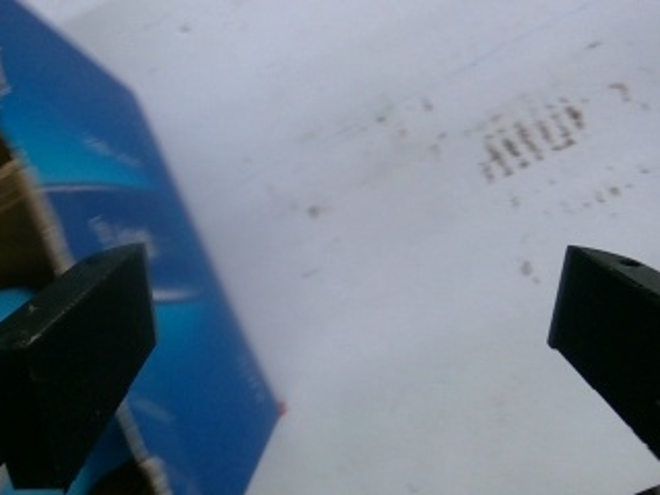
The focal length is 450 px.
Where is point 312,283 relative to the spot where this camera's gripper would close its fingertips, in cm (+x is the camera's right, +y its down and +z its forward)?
(-1.6, 1.7, 18.7)

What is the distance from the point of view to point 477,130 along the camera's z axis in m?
0.298

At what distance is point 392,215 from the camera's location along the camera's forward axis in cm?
30.0

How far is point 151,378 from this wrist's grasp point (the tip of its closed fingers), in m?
0.096

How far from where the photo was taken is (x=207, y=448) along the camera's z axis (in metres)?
0.183

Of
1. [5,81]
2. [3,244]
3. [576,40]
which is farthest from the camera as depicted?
[576,40]

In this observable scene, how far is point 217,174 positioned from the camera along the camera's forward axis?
302 millimetres

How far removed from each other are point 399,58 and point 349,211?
0.107 metres

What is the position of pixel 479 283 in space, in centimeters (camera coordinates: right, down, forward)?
(9.8, 2.4, 29.9)

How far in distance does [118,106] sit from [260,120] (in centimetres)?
9.0

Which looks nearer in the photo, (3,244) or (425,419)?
(3,244)

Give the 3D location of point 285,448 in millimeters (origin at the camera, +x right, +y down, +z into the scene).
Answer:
(-30, 136, 302)

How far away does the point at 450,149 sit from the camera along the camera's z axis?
11.76 inches

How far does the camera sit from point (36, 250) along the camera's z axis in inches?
8.04

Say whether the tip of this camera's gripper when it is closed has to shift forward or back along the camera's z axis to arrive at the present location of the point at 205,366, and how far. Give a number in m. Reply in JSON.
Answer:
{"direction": "forward", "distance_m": 0.103}

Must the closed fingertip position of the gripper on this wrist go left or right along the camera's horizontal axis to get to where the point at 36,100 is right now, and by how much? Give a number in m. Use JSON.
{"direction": "left", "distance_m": 0.117}

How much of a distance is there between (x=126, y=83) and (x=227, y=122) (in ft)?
0.254

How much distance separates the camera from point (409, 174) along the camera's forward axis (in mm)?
300

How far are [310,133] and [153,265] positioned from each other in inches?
5.68

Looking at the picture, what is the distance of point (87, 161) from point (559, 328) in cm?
18.6

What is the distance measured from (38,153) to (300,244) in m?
0.174

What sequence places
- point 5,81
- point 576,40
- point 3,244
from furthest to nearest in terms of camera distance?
point 576,40
point 3,244
point 5,81

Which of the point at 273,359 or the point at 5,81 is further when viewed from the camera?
the point at 273,359

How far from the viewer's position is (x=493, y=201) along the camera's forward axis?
29.8cm

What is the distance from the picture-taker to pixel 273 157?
302 mm

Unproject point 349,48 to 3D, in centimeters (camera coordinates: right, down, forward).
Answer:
(1.3, -13.3, 30.0)

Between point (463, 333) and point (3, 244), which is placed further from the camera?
point (463, 333)
